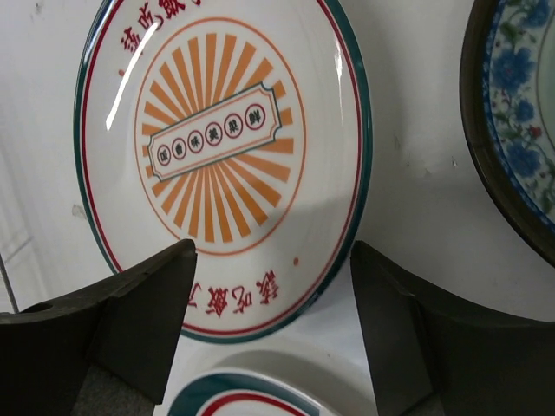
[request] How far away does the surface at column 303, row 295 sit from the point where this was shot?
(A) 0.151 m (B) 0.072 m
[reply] (A) 0.151 m
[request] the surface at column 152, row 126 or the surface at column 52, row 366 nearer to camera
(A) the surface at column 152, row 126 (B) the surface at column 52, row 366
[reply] (B) the surface at column 52, row 366
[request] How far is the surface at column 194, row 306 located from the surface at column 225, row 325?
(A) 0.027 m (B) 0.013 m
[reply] (A) 0.027 m
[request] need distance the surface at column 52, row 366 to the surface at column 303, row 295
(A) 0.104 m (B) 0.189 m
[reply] (A) 0.104 m
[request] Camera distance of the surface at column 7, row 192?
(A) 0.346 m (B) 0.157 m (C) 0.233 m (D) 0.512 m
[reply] (A) 0.346 m
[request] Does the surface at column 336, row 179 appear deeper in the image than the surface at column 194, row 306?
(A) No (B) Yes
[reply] (A) No
